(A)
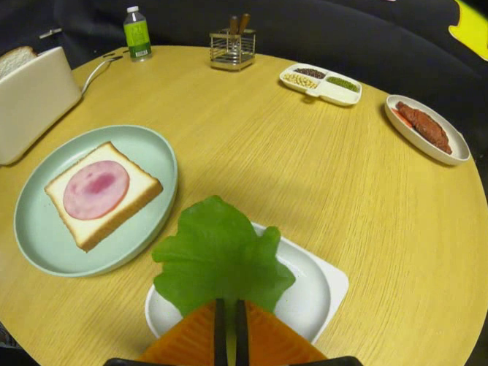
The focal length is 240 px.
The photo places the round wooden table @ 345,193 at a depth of 25.2 cm.
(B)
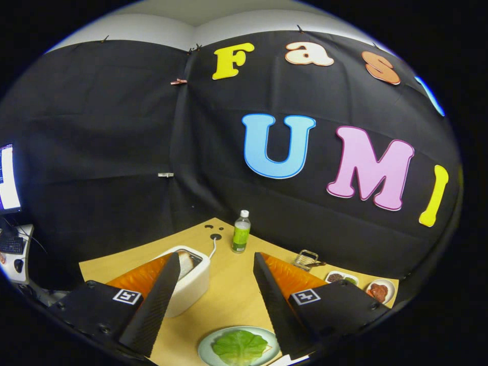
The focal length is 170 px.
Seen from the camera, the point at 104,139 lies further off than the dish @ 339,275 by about 14.1 cm.
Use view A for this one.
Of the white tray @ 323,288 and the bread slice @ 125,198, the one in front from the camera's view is the white tray.
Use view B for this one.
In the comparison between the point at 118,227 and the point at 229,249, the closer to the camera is the point at 229,249.
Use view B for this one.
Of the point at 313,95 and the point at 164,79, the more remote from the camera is the point at 164,79.
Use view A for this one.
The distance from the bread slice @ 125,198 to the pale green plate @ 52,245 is 10.2 cm.
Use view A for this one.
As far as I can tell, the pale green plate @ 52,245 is 17.7 cm from the camera.
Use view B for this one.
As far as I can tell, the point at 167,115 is 88.1 cm from the camera.
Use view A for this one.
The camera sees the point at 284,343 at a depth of 8.6 cm.
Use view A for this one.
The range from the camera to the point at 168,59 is 52.4 cm.
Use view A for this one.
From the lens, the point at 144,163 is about 25.1 cm away.
